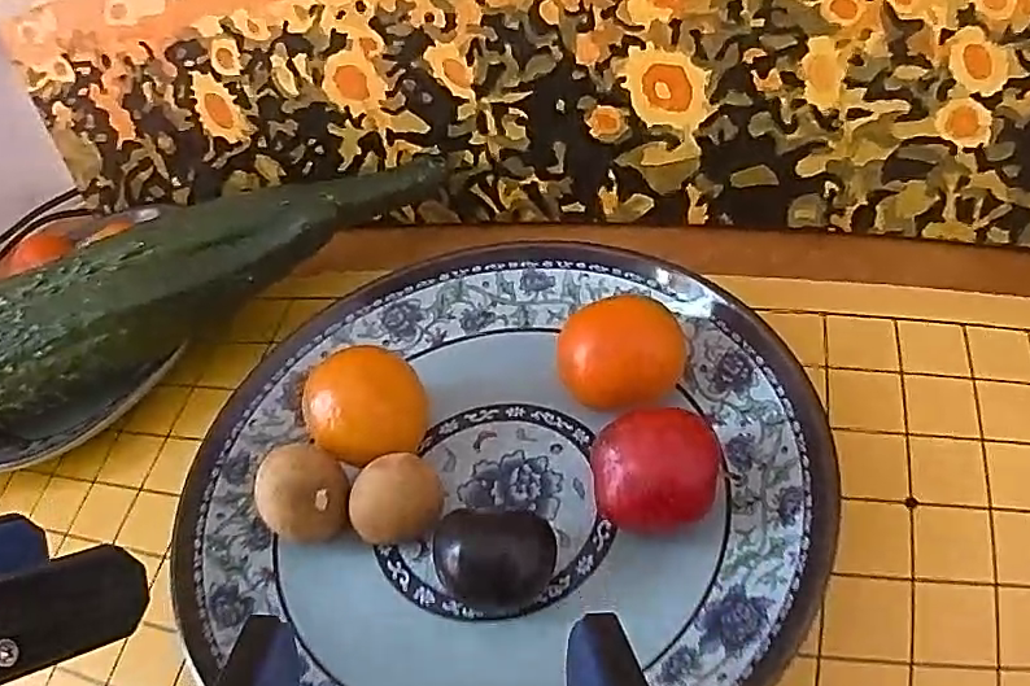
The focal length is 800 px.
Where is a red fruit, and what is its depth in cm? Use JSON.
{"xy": [657, 468], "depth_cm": 17.6}
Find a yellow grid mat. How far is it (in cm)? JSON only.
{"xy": [994, 598], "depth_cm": 16.0}
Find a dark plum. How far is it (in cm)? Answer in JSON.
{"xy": [494, 555], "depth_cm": 18.1}
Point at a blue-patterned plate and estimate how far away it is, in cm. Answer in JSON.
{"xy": [773, 598], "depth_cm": 16.8}
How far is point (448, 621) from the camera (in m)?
0.195
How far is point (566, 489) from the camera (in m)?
0.210
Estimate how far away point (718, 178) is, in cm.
25.2
